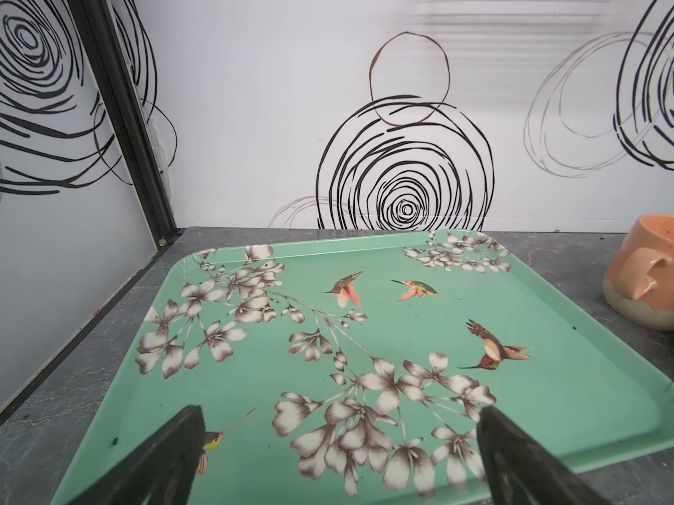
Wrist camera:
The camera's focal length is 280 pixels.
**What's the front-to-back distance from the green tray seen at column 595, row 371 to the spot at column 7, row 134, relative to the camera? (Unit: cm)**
My estimate is 3.9 centimetres.

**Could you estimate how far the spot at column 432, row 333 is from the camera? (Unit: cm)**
Estimated at 28.7 centimetres.

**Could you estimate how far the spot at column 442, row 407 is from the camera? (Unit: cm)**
Estimated at 22.4 centimetres.

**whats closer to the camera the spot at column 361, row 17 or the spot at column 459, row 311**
That's the spot at column 459, row 311.

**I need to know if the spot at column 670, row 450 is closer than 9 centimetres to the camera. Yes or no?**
No

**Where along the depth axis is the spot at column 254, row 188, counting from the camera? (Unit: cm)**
51.0 centimetres or so.

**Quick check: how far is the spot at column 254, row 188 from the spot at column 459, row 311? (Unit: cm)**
approx 38.4 centimetres

